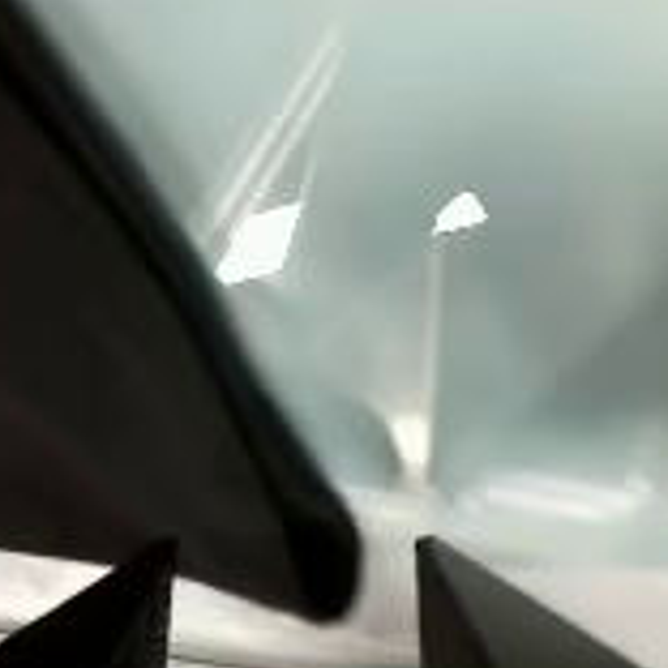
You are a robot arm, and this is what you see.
<question>How much farther from the camera is the spot at (92, 417) than the spot at (481, 126)?</question>
<answer>It's 104 mm farther away.</answer>
<question>How much farther from the camera is the spot at (550, 618) than the spot at (618, 104)?</question>
<answer>It's 23 mm farther away.</answer>
<question>How much farther from the camera is the spot at (74, 357) than the spot at (635, 96)?</question>
<answer>It's 96 mm farther away.</answer>
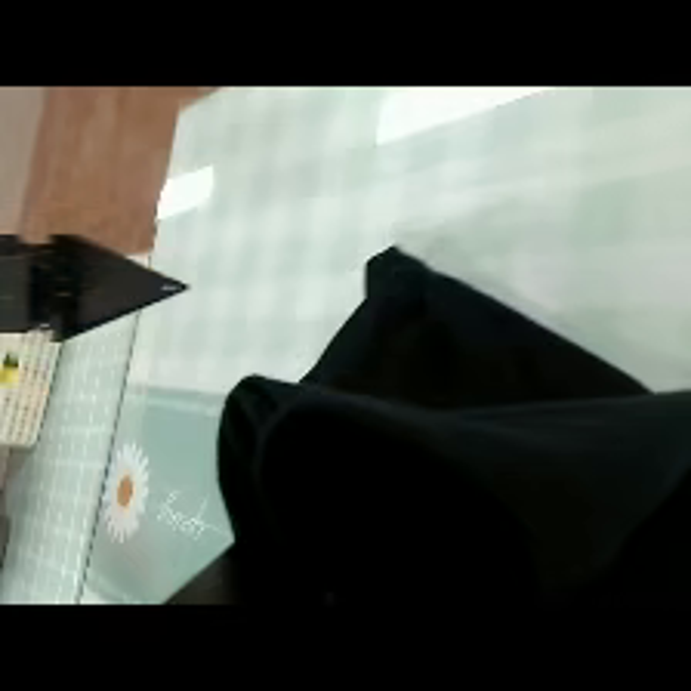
<question>How much farther from the camera is the spot at (269, 232) than the spot at (442, 223)?</question>
<answer>It's 197 mm farther away.</answer>
